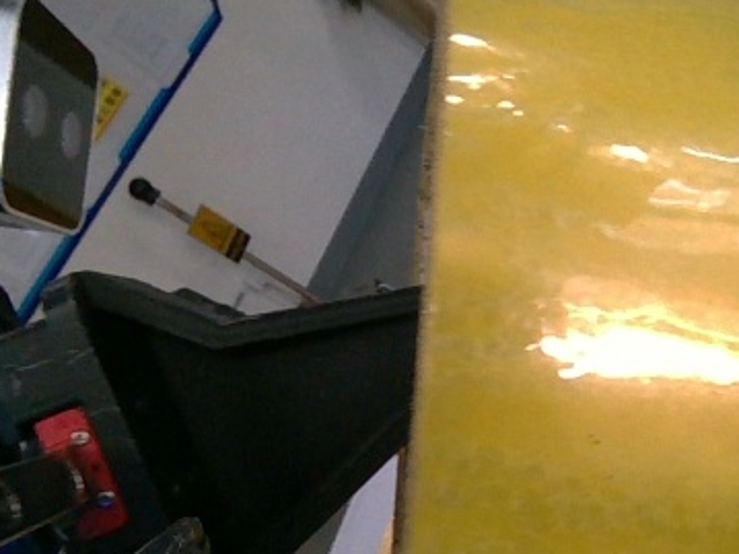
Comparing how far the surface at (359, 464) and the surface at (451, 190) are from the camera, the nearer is the surface at (451, 190).
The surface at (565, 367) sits 7.2cm from the camera.
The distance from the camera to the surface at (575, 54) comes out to 8.1cm.
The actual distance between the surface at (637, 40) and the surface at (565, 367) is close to 3.5cm.
